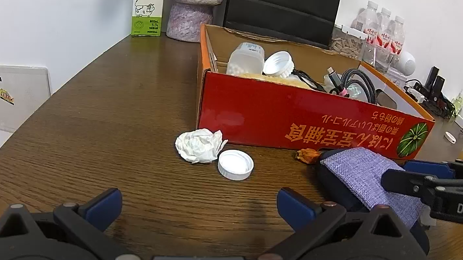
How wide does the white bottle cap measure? 1.3 inches.
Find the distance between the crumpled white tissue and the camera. 8.1 inches.
